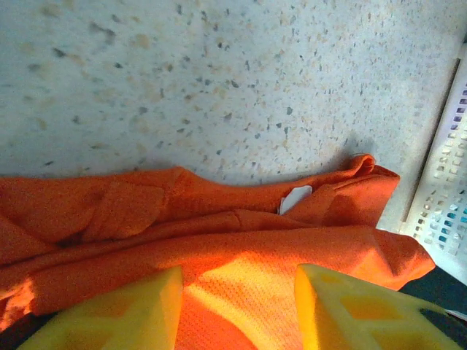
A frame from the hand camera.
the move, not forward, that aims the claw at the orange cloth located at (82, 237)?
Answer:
Adjust 4.2 cm to the left and 2.4 cm up.
